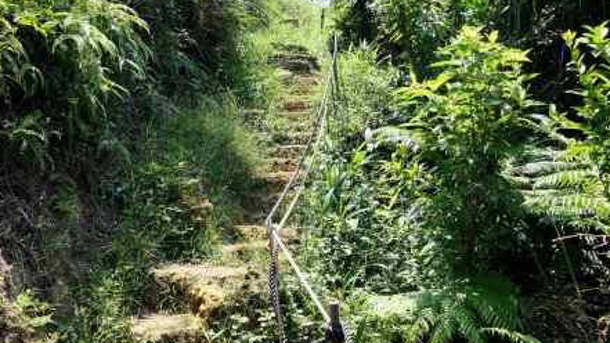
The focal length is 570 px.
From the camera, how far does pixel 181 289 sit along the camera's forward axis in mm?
3676

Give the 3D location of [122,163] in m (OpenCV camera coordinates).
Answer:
(-1.42, -0.06, 4.38)

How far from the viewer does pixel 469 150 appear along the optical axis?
2.74 m

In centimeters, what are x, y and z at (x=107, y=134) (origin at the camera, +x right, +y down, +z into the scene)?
(-149, -28, 422)

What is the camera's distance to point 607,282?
3139 millimetres

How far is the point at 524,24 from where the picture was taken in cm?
444

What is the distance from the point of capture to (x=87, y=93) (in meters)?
3.82

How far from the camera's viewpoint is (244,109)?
6021 millimetres

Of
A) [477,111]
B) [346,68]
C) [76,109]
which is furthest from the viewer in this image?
[346,68]

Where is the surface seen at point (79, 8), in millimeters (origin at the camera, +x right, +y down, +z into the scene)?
(-1584, -1141, 3939)

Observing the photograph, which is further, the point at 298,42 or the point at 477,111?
the point at 298,42

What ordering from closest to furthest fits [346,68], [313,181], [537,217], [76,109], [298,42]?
[537,217], [76,109], [313,181], [346,68], [298,42]

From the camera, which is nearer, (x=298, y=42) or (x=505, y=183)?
(x=505, y=183)

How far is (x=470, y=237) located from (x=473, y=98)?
27.2 inches

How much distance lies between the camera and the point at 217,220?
435 cm

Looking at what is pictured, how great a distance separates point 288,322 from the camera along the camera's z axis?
10.8 ft

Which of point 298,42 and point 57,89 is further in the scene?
point 298,42

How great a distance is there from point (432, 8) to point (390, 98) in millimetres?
845

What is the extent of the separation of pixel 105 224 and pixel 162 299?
72cm

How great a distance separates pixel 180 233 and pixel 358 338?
65.1 inches

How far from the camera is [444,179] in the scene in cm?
289

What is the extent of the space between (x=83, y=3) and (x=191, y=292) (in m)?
2.16

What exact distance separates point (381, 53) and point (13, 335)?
5.12m
